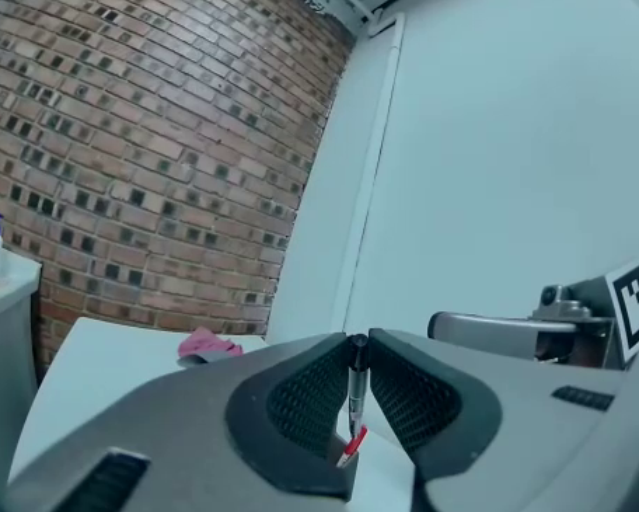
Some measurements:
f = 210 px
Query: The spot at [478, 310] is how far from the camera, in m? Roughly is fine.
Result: 0.32
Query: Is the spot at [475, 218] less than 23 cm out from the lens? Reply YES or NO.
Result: NO
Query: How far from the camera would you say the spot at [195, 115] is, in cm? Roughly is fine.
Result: 61
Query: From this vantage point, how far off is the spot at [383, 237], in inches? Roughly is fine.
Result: 21
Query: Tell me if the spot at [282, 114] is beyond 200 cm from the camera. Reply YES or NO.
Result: NO
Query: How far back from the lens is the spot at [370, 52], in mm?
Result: 780
